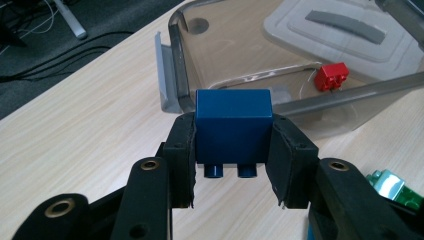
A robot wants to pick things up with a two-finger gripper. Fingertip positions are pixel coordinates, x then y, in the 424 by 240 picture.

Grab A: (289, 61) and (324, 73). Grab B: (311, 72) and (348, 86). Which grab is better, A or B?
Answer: B

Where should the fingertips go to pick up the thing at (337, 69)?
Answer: [[303, 84], [353, 80]]

